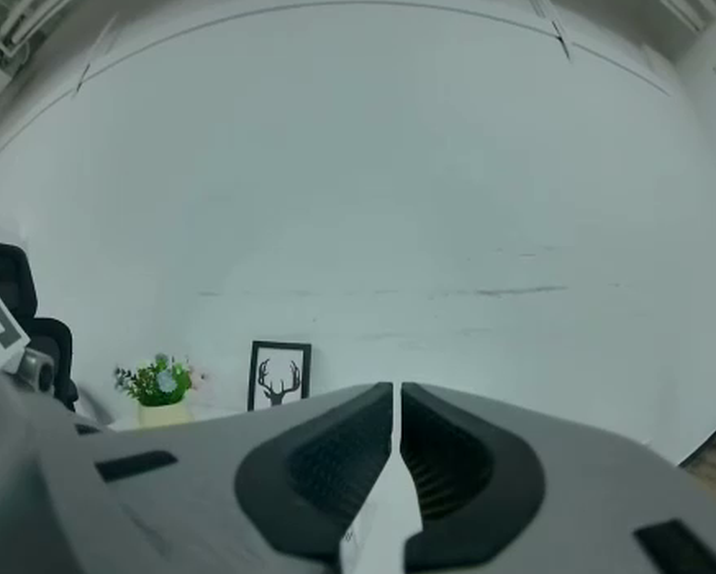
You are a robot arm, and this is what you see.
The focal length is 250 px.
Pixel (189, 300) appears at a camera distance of 25.3 inches.
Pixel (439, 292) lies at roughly 23.3 inches from the camera.
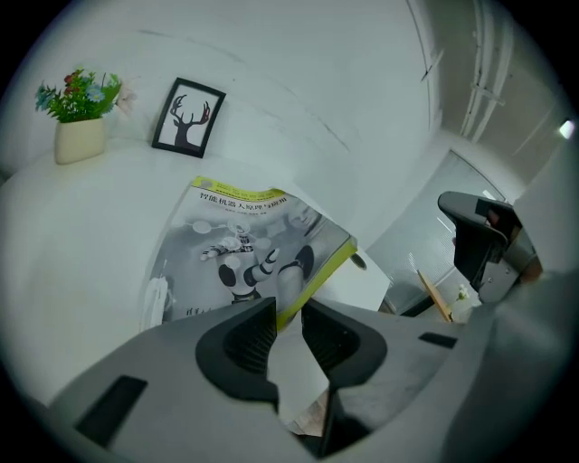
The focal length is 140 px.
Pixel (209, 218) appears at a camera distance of 6.5 inches.
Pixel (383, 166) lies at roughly 40.8 inches from the camera.
